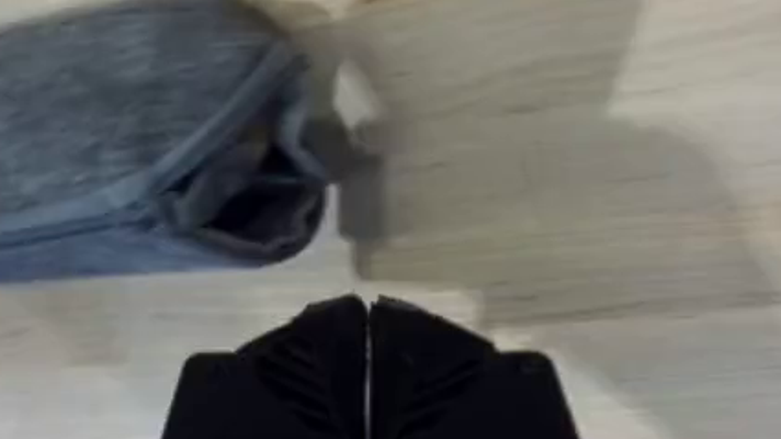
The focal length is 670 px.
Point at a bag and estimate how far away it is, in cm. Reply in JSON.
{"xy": [74, 147], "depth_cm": 19.3}
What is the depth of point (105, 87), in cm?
19.7
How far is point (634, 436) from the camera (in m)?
0.30
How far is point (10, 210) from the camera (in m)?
0.19
